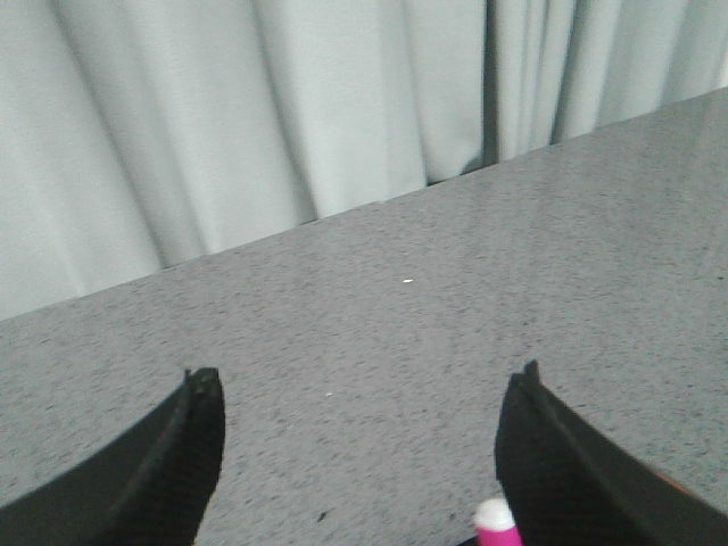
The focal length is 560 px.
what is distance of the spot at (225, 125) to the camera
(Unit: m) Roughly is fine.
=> That's 0.46 m.
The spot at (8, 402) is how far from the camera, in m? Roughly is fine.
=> The camera is 0.39 m from the spot at (8, 402).
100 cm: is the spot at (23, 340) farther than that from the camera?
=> No
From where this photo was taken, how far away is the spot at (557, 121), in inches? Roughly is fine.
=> It's 28 in away.
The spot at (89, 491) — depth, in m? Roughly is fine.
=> It's roughly 0.07 m from the lens.
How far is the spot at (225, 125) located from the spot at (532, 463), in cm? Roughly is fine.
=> About 41 cm, straight-line.
